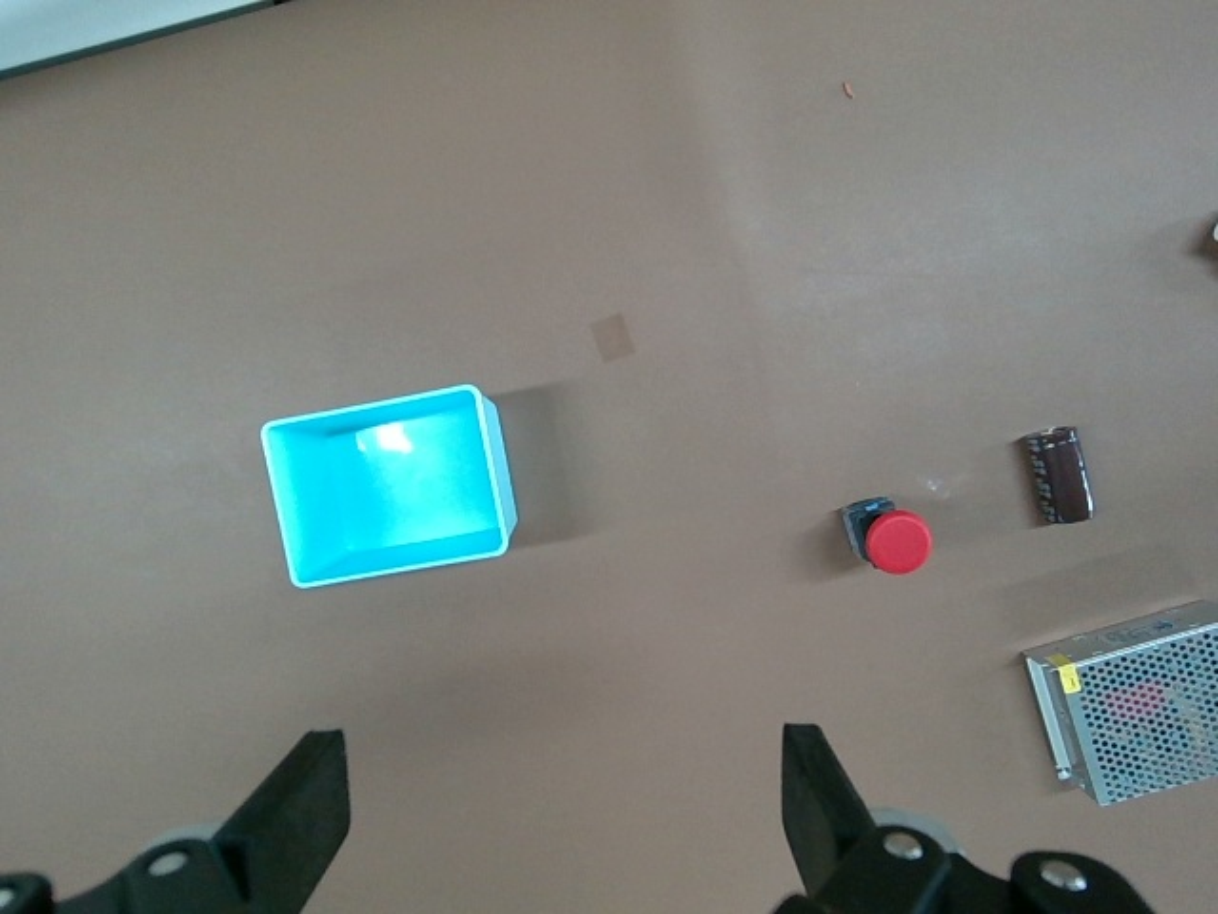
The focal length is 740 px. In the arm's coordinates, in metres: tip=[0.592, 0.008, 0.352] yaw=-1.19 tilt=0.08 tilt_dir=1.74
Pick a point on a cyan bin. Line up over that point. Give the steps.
Cyan bin: pixel (391, 486)
Where the gripper would land: (639, 516)
Error right in the picture ≈ -0.177 m
Error up in the picture ≈ 0.023 m
Picture right, in the arm's axes = (cos(yaw), sin(yaw)) = (cos(-1.19), sin(-1.19)) = (0.372, -0.928)
Picture up, in the arm's axes = (-sin(yaw), cos(yaw)) = (0.928, 0.372)
Move = error right × picture right + error up × picture up = -0.177 × (0.372, -0.928) + 0.023 × (0.928, 0.372) = (-0.044, 0.173) m
Goal = tip + move = (0.592, 0.008) + (-0.044, 0.173) = (0.548, 0.181) m
Distance to move = √((-0.044)² + 0.173²) = 0.179 m
Lined up to begin with (within 0.02 m)? 0.179 ≥ 0.02, so no
